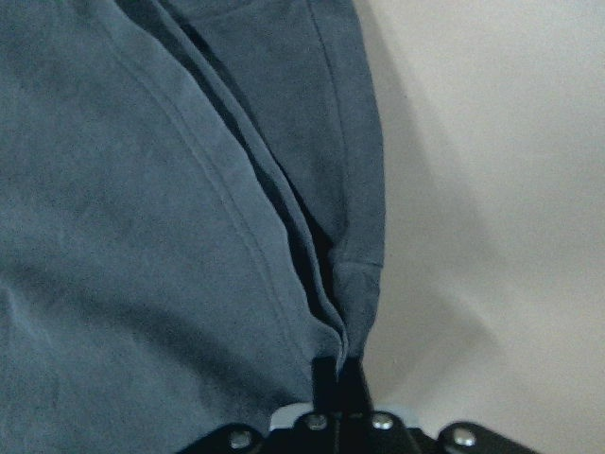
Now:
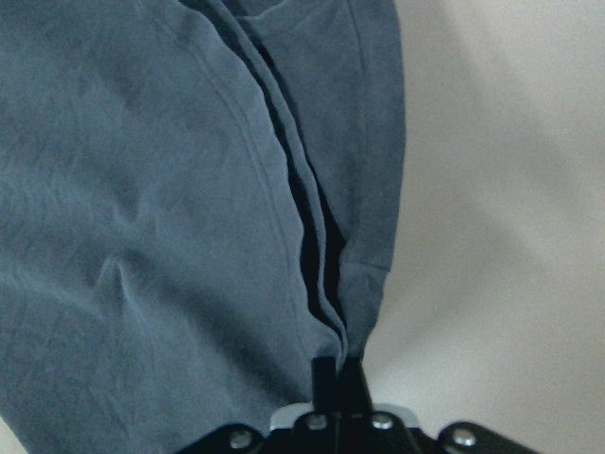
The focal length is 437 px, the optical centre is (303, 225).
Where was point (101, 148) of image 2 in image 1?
out of view
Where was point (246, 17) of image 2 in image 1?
out of view
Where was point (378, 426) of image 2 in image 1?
on the gripper
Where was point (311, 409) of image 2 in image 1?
on the gripper
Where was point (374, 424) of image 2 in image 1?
on the gripper
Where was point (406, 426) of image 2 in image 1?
on the gripper
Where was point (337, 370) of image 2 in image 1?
on the gripper
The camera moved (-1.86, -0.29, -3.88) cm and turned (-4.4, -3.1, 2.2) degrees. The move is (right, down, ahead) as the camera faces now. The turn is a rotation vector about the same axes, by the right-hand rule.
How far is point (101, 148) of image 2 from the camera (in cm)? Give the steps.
Match in image 1: out of view, so can't triangulate
Depth ≈ 21.9 cm
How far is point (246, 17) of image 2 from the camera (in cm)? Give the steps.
Match in image 1: out of view, so can't triangulate
Depth ≈ 18.9 cm
